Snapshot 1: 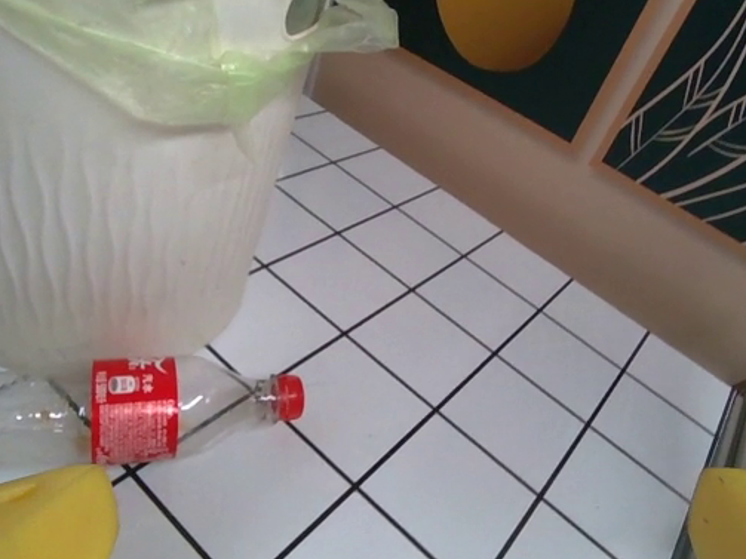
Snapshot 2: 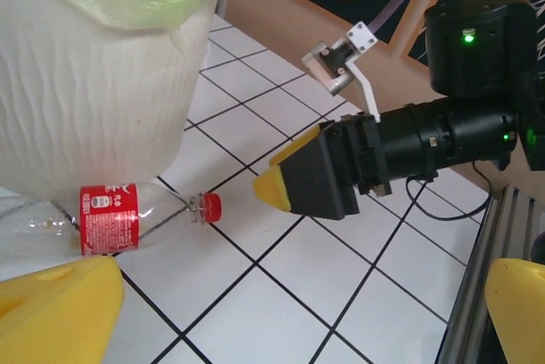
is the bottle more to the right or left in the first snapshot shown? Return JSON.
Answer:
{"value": "left"}
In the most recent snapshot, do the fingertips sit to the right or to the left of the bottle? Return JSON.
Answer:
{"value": "right"}
